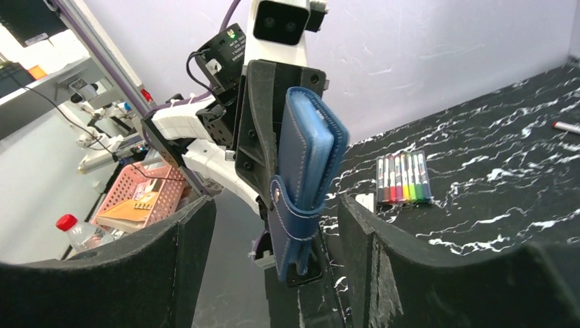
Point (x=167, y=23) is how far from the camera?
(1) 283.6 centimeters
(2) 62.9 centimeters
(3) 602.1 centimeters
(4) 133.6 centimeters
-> (2) 62.9 centimeters
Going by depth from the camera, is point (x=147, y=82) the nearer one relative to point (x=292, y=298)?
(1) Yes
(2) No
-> (2) No
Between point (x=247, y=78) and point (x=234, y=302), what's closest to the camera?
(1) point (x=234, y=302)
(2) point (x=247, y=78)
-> (2) point (x=247, y=78)
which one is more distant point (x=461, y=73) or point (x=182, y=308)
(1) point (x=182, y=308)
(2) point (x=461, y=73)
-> (2) point (x=461, y=73)
